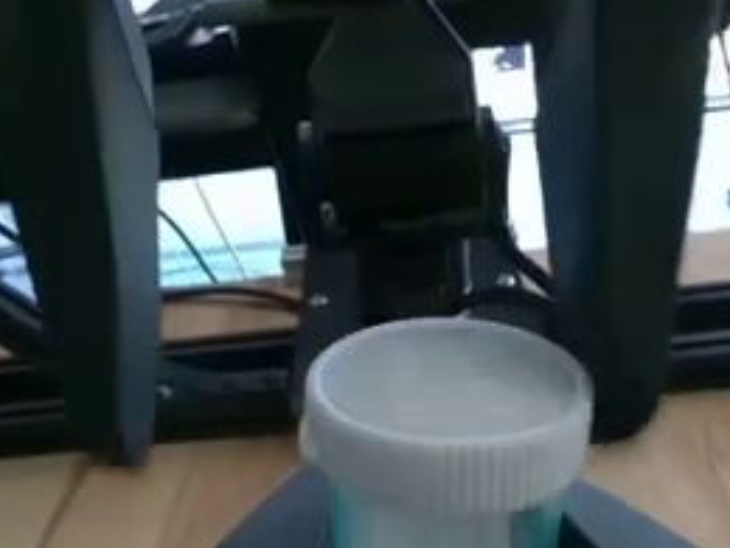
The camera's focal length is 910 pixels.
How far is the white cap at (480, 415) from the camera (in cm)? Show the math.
Real span ≈ 2.7 cm
Endpoints: (304, 415), (591, 415)
Apparent span = 591 − 304 = 287 px
Distance = focal length × real span / apparent span = 910 × 2.7 / 287 = 8.6 cm
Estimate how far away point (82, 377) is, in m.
0.104
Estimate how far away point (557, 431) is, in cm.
8.2
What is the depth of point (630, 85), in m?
0.092
